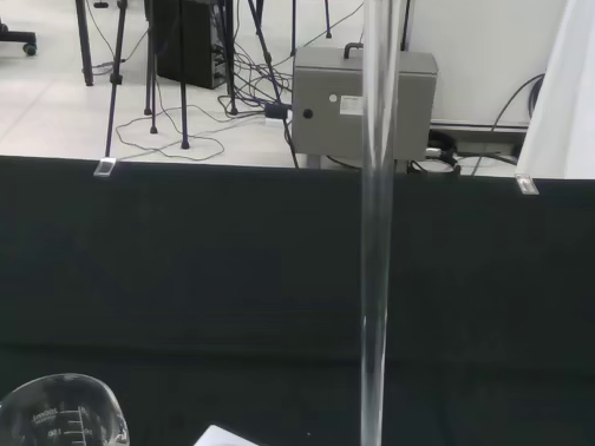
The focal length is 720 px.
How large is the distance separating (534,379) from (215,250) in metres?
0.314

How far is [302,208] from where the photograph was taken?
2.599 feet

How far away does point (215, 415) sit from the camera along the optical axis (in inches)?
20.80

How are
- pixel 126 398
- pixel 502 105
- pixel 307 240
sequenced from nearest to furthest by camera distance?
pixel 126 398, pixel 307 240, pixel 502 105

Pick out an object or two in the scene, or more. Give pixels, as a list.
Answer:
- long clear glass rod [376, 227]

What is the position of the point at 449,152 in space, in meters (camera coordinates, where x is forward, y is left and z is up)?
(2.592, -0.543, 0.253)

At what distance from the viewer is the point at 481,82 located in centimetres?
250.8

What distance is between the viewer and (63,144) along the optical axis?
8.265 ft

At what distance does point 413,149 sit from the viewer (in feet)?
7.704

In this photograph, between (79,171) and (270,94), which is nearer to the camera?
(79,171)

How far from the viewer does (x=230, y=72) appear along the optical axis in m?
2.987

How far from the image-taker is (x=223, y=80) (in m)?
3.117

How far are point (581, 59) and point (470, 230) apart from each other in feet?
4.171

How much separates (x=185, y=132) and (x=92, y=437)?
223.0 centimetres

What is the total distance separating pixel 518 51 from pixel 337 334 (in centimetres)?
206.3

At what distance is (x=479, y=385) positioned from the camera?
569 millimetres

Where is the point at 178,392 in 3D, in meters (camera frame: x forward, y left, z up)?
(0.547, 0.089, -0.128)

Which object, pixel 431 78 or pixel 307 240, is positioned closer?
pixel 307 240
